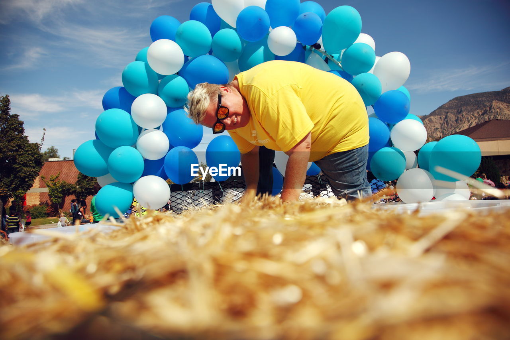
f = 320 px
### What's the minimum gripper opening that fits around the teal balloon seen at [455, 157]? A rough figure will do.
roughly 25 centimeters

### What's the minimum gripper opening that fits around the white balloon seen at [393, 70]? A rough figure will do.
roughly 22 centimeters

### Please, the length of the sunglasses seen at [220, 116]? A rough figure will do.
roughly 12 centimeters

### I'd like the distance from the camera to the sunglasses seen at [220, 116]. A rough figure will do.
roughly 99 centimeters

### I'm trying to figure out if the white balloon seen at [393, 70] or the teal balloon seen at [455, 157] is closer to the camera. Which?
the teal balloon

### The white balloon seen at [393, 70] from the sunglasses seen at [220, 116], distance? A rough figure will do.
roughly 154 centimeters

